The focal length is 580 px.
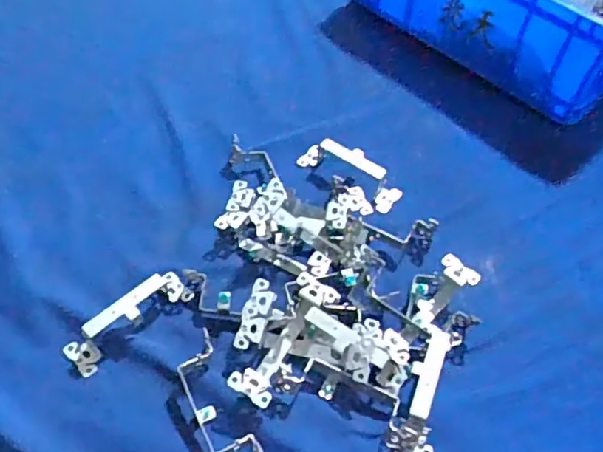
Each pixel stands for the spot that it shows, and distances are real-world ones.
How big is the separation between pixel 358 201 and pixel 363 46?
0.28 metres

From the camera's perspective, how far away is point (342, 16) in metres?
0.74

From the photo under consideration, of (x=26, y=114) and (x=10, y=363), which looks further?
(x=26, y=114)

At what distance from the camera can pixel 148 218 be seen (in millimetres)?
536

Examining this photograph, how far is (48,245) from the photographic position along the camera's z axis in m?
0.51

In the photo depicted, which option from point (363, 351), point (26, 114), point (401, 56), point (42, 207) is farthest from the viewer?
point (401, 56)

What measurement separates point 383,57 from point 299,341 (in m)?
0.40

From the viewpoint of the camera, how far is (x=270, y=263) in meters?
0.51

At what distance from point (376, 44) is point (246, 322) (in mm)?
426

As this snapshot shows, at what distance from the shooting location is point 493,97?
664mm

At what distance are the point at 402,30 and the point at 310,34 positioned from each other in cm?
11.2

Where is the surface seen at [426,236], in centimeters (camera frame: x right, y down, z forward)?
(11.2, 1.0, 52.1)

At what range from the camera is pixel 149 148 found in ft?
1.94

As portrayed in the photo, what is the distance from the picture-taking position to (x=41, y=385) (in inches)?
16.96

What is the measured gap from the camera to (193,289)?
0.49 meters

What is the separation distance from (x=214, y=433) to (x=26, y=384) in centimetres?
14.4

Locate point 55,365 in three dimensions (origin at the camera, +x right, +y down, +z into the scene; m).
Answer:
(-0.187, 0.106, 0.442)

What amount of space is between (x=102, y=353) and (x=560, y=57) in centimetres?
51.4

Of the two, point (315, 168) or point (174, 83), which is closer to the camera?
point (315, 168)

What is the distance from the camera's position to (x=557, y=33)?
22.93 inches

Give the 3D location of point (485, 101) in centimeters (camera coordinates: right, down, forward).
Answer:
(21.1, -14.2, 66.7)

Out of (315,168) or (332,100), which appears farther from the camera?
(332,100)

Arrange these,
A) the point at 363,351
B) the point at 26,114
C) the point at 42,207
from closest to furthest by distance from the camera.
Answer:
the point at 363,351
the point at 42,207
the point at 26,114
